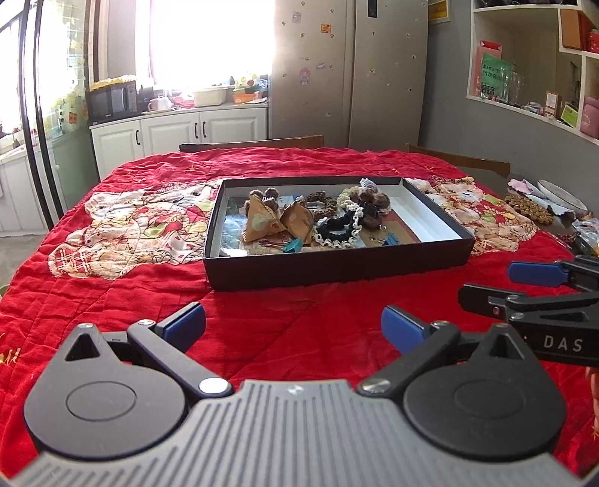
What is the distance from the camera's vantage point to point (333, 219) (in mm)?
367

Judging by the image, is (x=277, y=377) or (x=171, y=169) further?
(x=171, y=169)

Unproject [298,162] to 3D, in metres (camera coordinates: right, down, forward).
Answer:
(0.005, -0.167, 0.605)

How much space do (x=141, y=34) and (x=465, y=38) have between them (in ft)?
7.54

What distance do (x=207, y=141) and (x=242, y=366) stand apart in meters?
1.81

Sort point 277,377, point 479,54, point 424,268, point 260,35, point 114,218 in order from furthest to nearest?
point 260,35 > point 479,54 > point 114,218 > point 424,268 > point 277,377

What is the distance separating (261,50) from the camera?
182.1cm

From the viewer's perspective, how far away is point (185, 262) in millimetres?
309

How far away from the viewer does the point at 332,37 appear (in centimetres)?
118.6

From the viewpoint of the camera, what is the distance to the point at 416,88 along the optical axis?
1.37 metres

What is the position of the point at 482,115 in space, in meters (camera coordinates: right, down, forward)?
(0.900, -0.593, 1.039)

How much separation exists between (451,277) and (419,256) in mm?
57

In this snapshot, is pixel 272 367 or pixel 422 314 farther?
pixel 422 314

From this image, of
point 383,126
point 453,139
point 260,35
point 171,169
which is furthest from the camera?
point 260,35

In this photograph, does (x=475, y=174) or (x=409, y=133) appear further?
(x=409, y=133)

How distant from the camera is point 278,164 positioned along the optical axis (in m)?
0.59

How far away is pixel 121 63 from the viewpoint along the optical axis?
5.280ft

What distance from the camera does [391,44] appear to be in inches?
48.03

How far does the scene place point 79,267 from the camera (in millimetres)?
283

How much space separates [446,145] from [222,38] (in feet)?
6.01

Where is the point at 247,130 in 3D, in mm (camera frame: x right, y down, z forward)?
(-330, -715, 1742)

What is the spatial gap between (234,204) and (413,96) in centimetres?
148.0

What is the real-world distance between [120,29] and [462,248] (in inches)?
104.21
